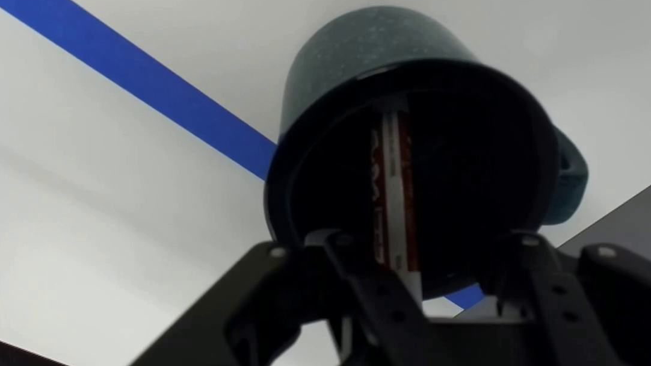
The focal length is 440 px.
1. Now determine: the surface at x=23, y=81 or the marker at x=394, y=188, which is farther from the camera?
surface at x=23, y=81
2. Is it the case that the surface at x=394, y=363 is closer to the camera than the surface at x=126, y=29? Write 1 for yes and 0 for no.
1
3. the surface at x=510, y=4 further from lens than the surface at x=19, y=277
Write 1 for yes and 0 for no.
0
4. Ranking the surface at x=159, y=31 and the surface at x=482, y=325 by distance from the camera, which comes out farther?
surface at x=159, y=31
